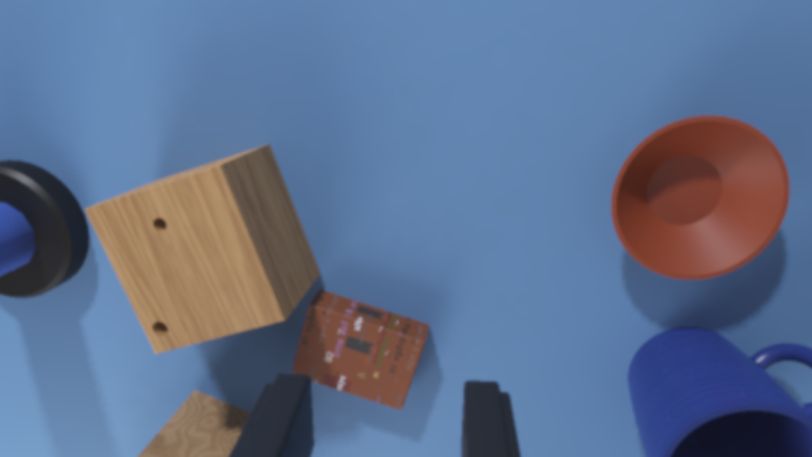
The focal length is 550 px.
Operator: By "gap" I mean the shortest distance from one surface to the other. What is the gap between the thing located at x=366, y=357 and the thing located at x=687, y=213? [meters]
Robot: about 0.13 metres
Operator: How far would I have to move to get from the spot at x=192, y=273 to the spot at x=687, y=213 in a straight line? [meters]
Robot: about 0.28 metres
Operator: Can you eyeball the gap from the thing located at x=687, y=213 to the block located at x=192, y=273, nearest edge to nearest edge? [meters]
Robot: about 0.18 metres
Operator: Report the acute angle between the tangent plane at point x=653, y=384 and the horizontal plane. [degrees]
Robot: about 86°
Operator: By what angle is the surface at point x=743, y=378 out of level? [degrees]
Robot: about 88°
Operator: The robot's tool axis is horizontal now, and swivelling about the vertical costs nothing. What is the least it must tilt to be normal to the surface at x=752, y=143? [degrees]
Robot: about 44°
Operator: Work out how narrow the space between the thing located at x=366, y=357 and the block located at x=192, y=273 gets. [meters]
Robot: about 0.01 metres
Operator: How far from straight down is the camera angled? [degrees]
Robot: about 20°
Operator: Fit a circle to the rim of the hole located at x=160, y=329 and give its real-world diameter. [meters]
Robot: about 0.01 metres
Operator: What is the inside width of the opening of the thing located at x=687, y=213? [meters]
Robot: about 0.08 metres
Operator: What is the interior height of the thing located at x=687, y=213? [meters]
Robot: about 0.02 metres
